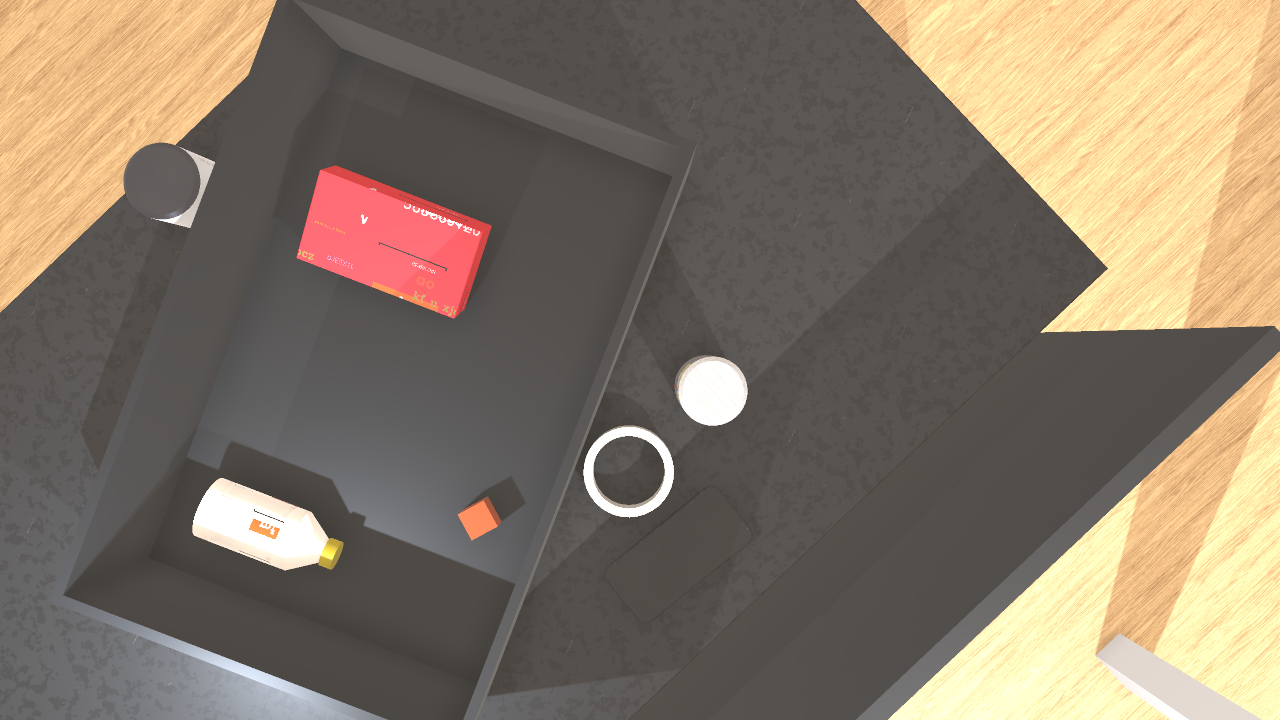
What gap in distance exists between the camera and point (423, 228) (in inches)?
41.94

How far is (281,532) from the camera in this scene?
3.506ft

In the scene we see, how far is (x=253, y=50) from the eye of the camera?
81.51 inches

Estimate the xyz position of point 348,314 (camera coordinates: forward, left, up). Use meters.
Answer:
(1.127, 0.310, 0.048)

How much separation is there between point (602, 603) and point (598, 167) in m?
0.465

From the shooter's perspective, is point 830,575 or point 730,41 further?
point 830,575

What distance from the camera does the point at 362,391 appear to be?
1128 millimetres

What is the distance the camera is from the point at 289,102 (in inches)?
41.08

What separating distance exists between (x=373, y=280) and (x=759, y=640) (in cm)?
67.6

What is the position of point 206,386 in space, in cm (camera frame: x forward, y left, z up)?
(111.0, 45.4, -2.8)

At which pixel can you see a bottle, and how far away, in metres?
[263, 527], 1.068 metres

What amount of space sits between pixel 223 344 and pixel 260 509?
179 mm

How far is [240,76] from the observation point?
2071 mm

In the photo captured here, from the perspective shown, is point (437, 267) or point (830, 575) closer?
point (437, 267)

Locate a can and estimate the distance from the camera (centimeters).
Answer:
(167, 182), 101.8 centimeters

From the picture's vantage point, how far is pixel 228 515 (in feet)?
3.502

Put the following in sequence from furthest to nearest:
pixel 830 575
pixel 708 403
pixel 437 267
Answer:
pixel 830 575 > pixel 437 267 > pixel 708 403

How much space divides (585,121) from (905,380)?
0.435 metres

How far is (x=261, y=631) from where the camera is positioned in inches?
41.49
